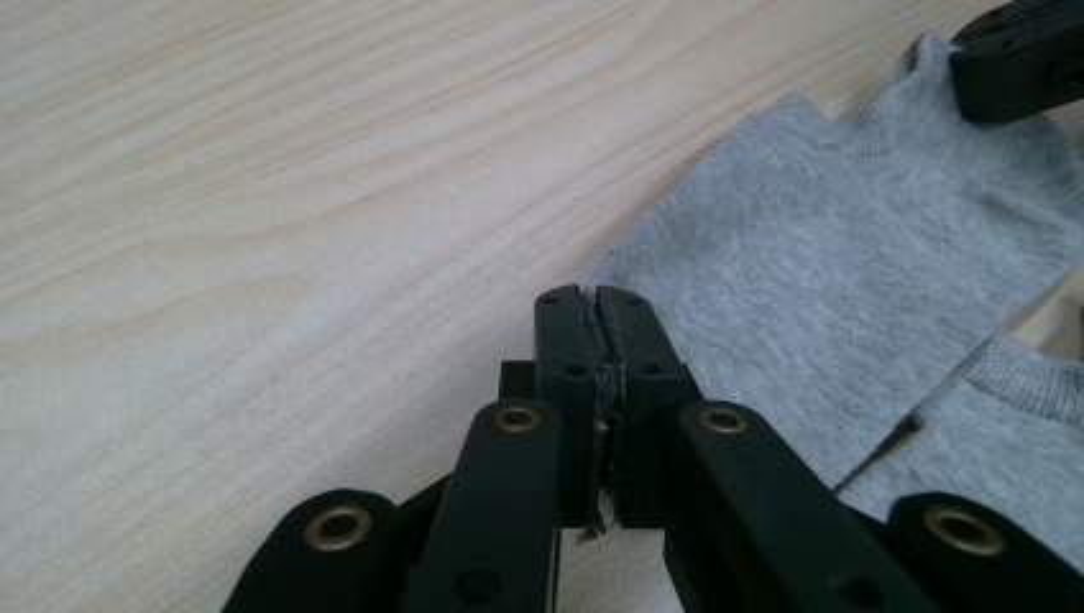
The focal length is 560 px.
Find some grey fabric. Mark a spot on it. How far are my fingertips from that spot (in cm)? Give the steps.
Where the fingertips would meet: at (592, 338), depth: about 11.2 cm
Grey fabric: at (852, 241), depth: about 13.7 cm
Ahead = object depth - fingertip depth = 13.7 - 11.2 = 2.5 cm
Right of the fingertips: about 6.7 cm
Down from the fingertips: about -2.3 cm
Distance = sqrt(ahead^2 + right^2 + down^2) = sqrt(2.5^2 + 6.7^2 + (-2.3)^2) = 7.5 cm
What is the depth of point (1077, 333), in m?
0.139
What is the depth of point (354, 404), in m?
0.112
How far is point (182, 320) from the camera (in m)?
0.116
